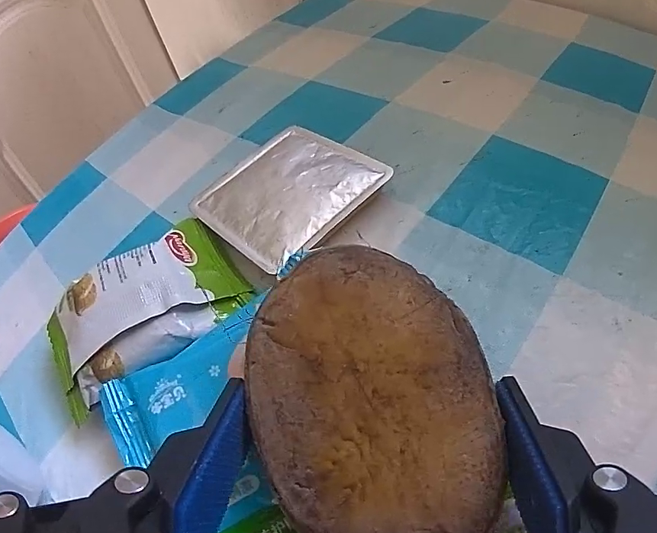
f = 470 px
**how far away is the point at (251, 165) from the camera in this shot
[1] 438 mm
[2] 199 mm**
[2] 199 mm

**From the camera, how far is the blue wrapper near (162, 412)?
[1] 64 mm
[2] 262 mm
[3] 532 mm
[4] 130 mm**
[4] 130 mm

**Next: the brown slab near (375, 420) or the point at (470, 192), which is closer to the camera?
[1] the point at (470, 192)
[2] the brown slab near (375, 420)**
[2] the brown slab near (375, 420)

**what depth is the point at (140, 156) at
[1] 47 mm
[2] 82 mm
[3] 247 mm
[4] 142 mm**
[3] 247 mm

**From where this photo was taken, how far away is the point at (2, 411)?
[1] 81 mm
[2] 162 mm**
[2] 162 mm

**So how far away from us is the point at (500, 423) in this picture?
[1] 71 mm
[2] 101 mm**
[2] 101 mm

